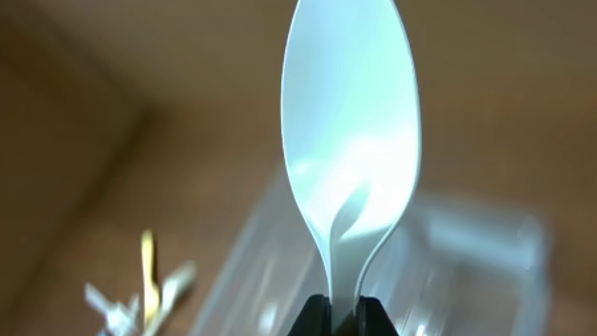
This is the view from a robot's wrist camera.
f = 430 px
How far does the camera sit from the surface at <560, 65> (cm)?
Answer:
That's 40.7 cm.
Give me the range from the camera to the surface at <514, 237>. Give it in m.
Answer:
It's roughly 0.374 m from the lens.
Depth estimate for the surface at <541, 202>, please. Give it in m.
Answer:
Its depth is about 0.375 m.
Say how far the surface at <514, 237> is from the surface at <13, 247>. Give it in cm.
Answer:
They're about 85.7 cm apart.
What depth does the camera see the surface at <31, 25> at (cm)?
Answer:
I'd estimate 83.1 cm.
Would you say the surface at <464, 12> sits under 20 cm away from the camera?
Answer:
no
